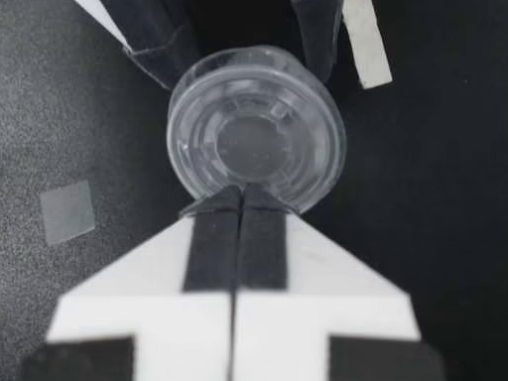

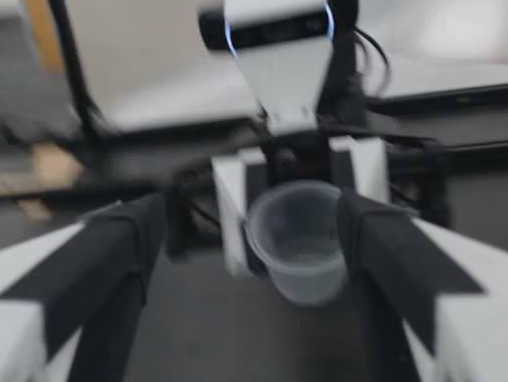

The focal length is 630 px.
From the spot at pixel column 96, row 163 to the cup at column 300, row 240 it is 25.1 inches.
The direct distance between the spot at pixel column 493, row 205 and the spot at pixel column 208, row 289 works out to 11.9 inches.
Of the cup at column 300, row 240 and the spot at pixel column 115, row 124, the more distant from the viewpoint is the spot at pixel column 115, row 124.
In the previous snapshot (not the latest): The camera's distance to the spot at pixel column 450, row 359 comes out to 6.7 inches.
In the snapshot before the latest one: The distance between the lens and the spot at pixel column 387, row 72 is 7.3 inches.
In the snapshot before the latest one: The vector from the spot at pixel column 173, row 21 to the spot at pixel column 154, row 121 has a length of 1.9 inches.
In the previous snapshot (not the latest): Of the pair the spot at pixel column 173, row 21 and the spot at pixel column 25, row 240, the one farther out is the spot at pixel column 25, row 240.
